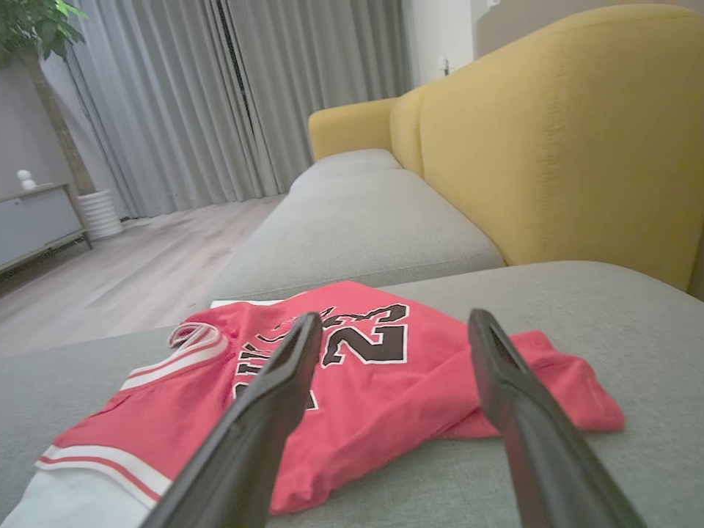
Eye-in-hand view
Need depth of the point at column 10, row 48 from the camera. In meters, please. Around 2.64 m
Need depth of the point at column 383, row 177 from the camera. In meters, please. Around 1.39 m
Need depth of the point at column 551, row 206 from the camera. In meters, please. Around 0.55 m
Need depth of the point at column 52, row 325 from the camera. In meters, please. Around 1.59 m
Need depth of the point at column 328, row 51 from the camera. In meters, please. Around 3.33 m
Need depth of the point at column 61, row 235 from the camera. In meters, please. Around 2.57 m
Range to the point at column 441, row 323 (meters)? Around 0.29 m
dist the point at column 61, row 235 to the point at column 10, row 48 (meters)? Around 1.33 m
